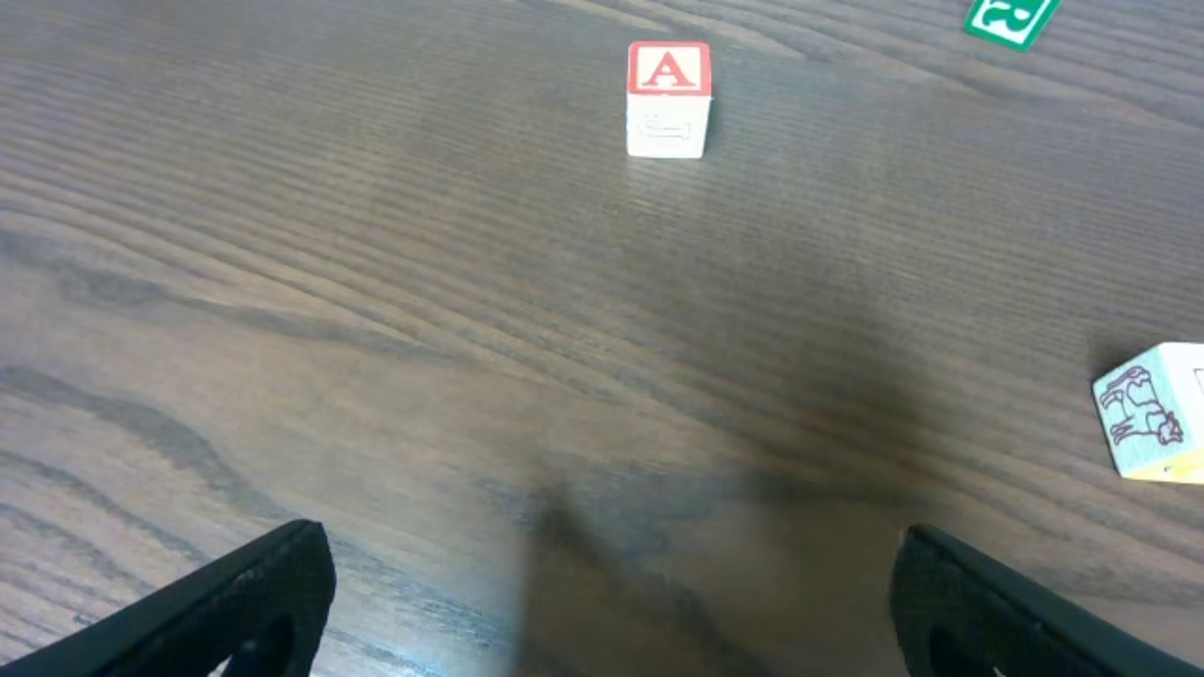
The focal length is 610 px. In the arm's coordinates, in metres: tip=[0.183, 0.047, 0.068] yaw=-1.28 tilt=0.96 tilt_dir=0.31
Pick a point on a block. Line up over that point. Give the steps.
Block: at (666, 64)
Spot straight below the gripper: (606, 606)
Error right in the image ≈ 0.021 m
Error up in the image ≈ 0.178 m
Image right, in the arm's axes = (cos(yaw), sin(yaw)) = (cos(-1.28), sin(-1.28)) = (0.287, -0.958)
Image up, in the arm's axes = (-sin(yaw), cos(yaw)) = (0.958, 0.287)
Move = error right × image right + error up × image up = 0.021 × (0.287, -0.958) + 0.178 × (0.958, 0.287) = (0.177, 0.031) m
New position = tip + move = (0.183, 0.047) + (0.177, 0.031) = (0.360, 0.078) m
Distance to move = √(0.177² + 0.031²) = 0.180 m
Lined up to begin with (within 0.02 m)? 0.180 ≥ 0.02, so no
